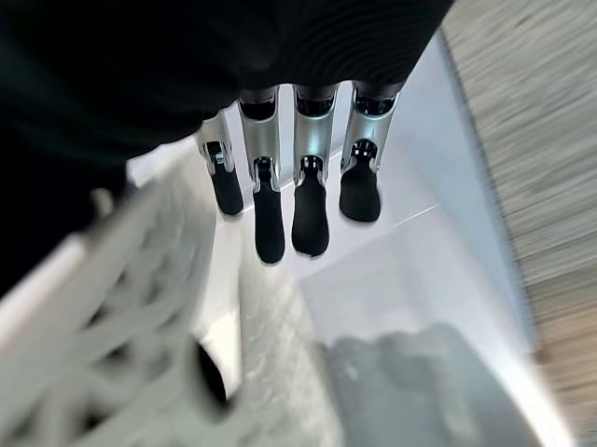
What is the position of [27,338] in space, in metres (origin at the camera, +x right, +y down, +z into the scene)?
(-0.067, 0.026, 0.077)

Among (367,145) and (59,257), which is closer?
(59,257)

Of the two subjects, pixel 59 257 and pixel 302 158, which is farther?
pixel 302 158

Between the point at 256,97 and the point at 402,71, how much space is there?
63 mm

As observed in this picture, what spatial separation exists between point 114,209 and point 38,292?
0.169 feet

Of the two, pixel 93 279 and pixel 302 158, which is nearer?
pixel 93 279

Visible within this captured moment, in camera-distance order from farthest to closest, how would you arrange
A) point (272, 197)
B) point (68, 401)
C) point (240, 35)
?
point (272, 197) > point (68, 401) > point (240, 35)

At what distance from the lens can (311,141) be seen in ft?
0.433

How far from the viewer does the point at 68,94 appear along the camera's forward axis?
5.8 centimetres

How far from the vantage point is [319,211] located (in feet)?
0.455

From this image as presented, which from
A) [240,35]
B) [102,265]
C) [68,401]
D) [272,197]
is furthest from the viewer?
[272,197]

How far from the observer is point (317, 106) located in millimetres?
121

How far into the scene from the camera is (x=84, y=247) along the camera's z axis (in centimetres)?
10.4

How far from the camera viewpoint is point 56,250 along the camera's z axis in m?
0.095

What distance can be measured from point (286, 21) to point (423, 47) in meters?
0.038

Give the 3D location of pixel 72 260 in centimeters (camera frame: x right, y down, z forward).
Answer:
(-7.0, 0.7, 9.8)

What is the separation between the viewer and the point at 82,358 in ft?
0.284

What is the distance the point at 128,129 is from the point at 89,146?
0.097 feet

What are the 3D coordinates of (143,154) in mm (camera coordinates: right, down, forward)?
(-35, -21, 73)

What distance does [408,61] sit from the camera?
71 mm

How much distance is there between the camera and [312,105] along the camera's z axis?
0.396 ft
